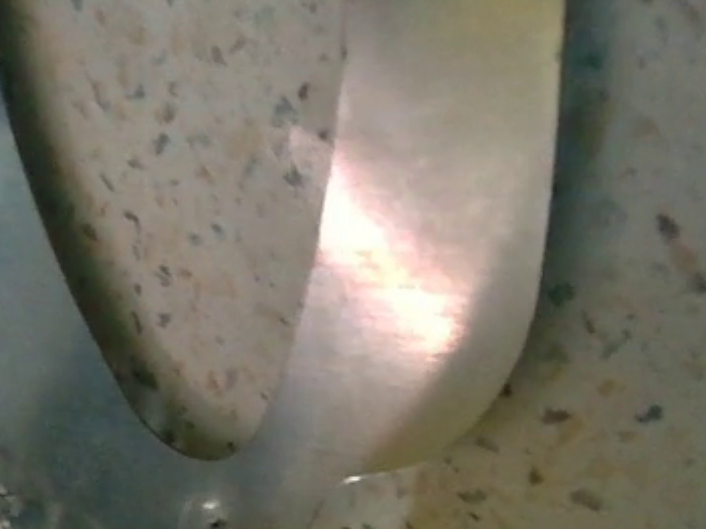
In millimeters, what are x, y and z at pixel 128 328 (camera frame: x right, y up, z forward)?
(-30, -8, 103)

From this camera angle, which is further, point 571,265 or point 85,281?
point 85,281

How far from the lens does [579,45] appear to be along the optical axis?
6.6 centimetres

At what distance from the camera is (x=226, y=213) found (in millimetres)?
90

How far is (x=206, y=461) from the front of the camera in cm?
9.9

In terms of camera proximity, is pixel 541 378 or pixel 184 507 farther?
pixel 184 507

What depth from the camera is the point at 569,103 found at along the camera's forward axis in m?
0.068

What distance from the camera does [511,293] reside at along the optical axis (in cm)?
7.3

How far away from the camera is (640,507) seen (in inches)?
2.82

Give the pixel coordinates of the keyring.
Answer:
[438, 241]

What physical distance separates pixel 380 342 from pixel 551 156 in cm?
2.5

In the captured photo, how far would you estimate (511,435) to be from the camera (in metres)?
0.077

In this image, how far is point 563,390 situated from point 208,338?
43mm

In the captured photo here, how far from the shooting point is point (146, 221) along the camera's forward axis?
0.097 metres

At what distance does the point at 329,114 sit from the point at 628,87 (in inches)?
1.11

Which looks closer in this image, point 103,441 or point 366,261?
point 366,261

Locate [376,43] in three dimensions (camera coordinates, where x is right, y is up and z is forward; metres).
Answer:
(0.002, 0.020, 0.076)
